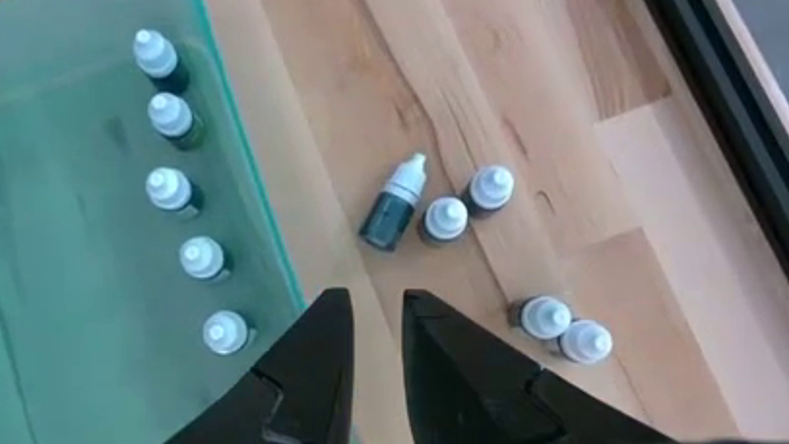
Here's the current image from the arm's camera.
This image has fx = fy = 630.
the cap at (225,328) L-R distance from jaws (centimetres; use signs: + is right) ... -5.3
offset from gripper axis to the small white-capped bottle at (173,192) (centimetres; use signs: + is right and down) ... -7.8, 3.3
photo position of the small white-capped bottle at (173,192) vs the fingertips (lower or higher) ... higher
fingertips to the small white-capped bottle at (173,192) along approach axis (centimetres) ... 16.6
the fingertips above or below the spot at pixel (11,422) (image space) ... above
